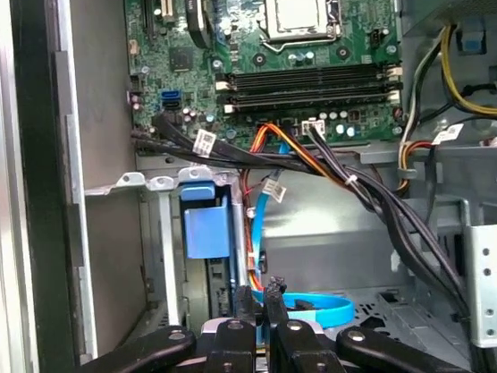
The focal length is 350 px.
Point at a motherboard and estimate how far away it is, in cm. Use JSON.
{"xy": [249, 35], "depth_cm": 32.1}
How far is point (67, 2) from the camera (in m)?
0.177
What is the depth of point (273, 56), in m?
0.320
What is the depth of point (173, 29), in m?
0.324
